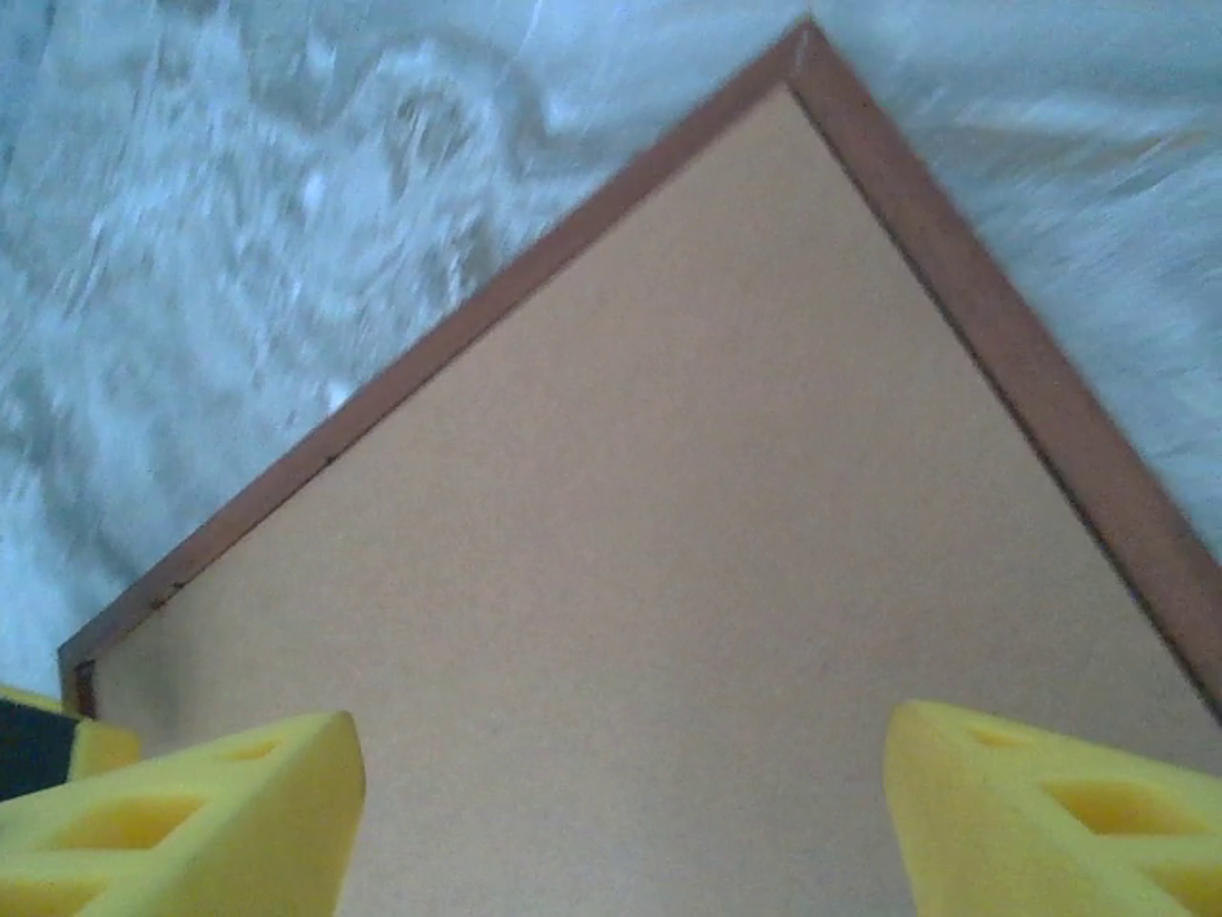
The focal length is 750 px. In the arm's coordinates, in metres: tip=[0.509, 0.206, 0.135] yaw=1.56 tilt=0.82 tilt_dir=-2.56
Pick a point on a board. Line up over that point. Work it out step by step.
Board: at (669, 537)
Where the gripper would land: (850, 676)
Offset right in the image ~ -0.049 m
Offset up in the image ~ 0.039 m
Image right, in the arm's axes = (cos(yaw), sin(yaw)) = (cos(1.56), sin(1.56)) = (0.011, 1.000)
Image up, in the arm's axes = (-sin(yaw), cos(yaw)) = (-1.000, 0.011)
Move = offset right * image right + offset up * image up = -0.049 * (0.011, 1.000) + 0.039 * (-1.000, 0.011) = (-0.040, -0.049) m
Goal = tip + move = (0.509, 0.206) + (-0.040, -0.049) = (0.469, 0.157) m
Length of the move = sqrt((-0.040)**2 + (-0.049)**2) = 0.063 m
Lined up to begin with (within 0.02 m)? 0.063 >= 0.02, so no
